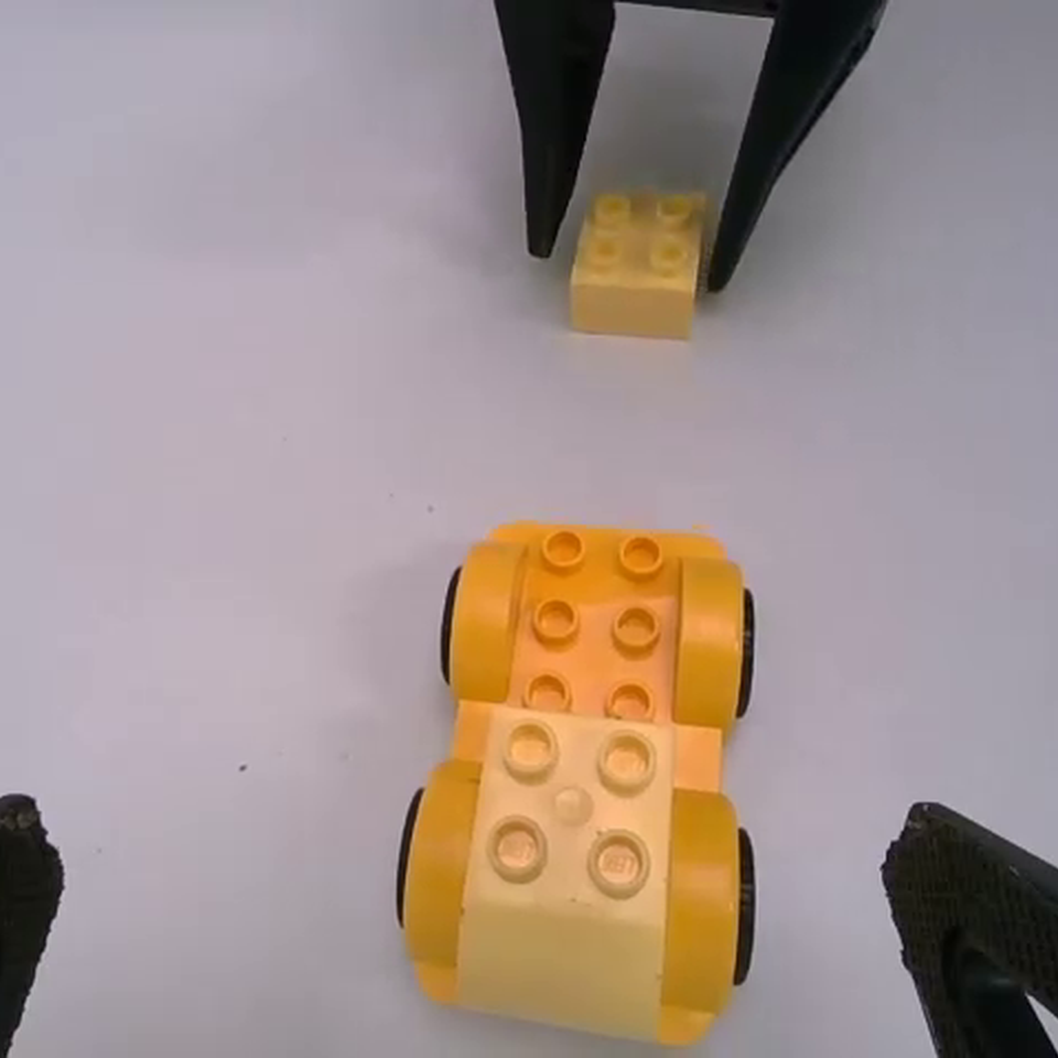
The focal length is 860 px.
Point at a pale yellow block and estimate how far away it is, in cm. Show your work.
Position in the image: (633, 285)
Edges: (577, 260), (698, 267)
Apparent size = sqrt((698 - 577)^2 + (267 - 260)^2) = 121 px
Physical size: about 3.1 cm
Depth = focal length * physical size / apparent size = 860 * 3.1 / 121 = 22.0 cm
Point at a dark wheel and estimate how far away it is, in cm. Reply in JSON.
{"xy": [746, 847], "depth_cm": 14.7}
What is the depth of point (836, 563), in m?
0.20
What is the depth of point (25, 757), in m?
0.20
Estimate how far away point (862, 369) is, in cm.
22.0
